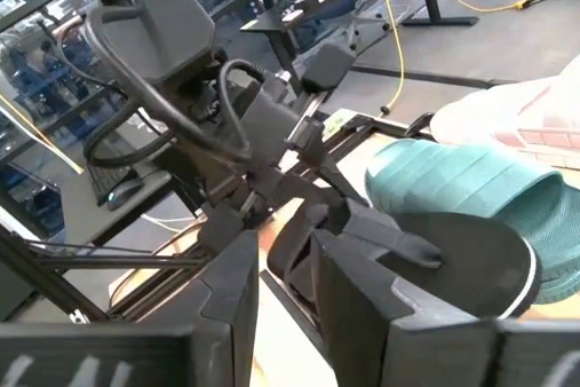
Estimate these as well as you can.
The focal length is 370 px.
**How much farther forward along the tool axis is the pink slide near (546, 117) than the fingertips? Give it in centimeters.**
26.2cm.

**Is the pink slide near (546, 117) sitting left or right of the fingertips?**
Right.

